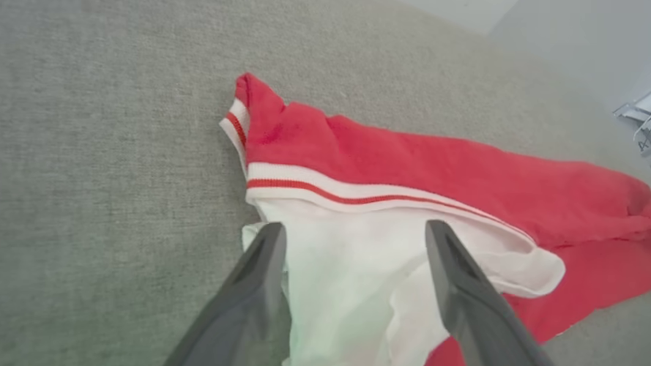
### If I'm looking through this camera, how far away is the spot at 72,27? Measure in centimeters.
Approximately 17.8 centimeters.

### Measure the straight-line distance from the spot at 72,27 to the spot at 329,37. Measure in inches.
Approximately 6.0 inches.

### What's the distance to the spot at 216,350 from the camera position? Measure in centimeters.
Approximately 6.8 centimeters.

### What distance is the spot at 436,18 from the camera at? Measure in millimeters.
Approximately 403 millimeters.

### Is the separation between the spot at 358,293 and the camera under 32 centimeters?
Yes.

